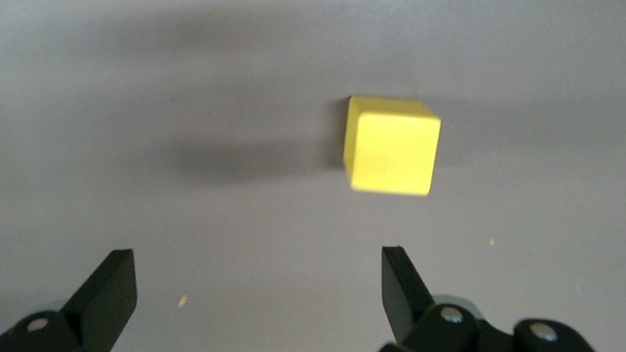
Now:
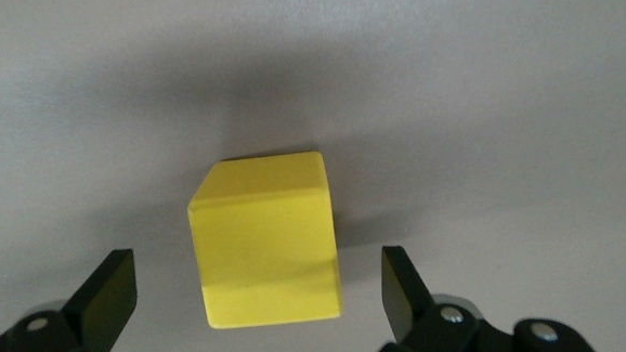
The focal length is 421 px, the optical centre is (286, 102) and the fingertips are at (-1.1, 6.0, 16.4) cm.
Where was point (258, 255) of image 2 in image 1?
[393, 148]
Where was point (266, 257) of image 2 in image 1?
[397, 151]
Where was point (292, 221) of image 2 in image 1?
[417, 132]
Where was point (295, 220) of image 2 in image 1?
[419, 132]
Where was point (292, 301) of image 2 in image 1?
[405, 179]
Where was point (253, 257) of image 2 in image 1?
[390, 149]
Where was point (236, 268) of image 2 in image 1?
[379, 154]
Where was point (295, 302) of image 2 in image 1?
[406, 180]
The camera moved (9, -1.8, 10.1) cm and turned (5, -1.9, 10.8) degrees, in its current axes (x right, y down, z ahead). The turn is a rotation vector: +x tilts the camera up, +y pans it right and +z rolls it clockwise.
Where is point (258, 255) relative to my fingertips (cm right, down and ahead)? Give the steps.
In image 1: (393, 148)
Lens distortion: small
Corrected for the turn = (393, 148) rotated by (-5, 1.9, -10.8) degrees = (420, 163)
Parallax in x = 420 - 258 = 162 px
Pixels from centre = 420 - 286 = 134 px
Depth = (focal length × move right - pixels from centre × move ahead) / parallax = (421 × 9 - 134 × 10.1) / 162 = (3789 - 1353.4) / 162 = 2435.6 / 162 = 15.0 cm
Right of the camera = (x - centre x) × depth / focal length = (258 - 286) × 15.0 / 421 = -1.0 cm
Down from the camera = (y - centre y) × depth / focal length = (255 - 102) × 15.0 / 421 = 5.5 cm
From the fingertips = (right, down, depth) - fingertips = (-1.0, 5.5, 15.0) - (-1.1, 6.0, 16.4) = (0.1, -0.5, -1.4) cm
Is that point where the fingertips would close? yes
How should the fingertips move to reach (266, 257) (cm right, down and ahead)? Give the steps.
In image 1: (397, 151)
Lens distortion: small
Corrected for the turn = (397, 151) rotated by (-5, 1.9, -10.8) degrees = (424, 166)
Parallax in x = 424 - 266 = 158 px
Pixels from centre = 424 - 286 = 138 px
Depth = (focal length × move right - pixels from centre × move ahead) / parallax = (421 × 9 - 138 × 10.1) / 158 = (3789 - 1393.8) / 158 = 2395.2 / 158 = 15.2 cm
Right of the camera = (x - centre x) × depth / focal length = (266 - 286) × 15.2 / 421 = -0.7 cm
Down from the camera = (y - centre y) × depth / focal length = (257 - 102) × 15.2 / 421 = 5.6 cm
From the fingertips = (right, down, depth) - fingertips = (-0.7, 5.6, 15.2) - (-1.1, 6.0, 16.4) = (0.4, -0.4, -1.2) cm
Is that point where the fingertips would close? yes
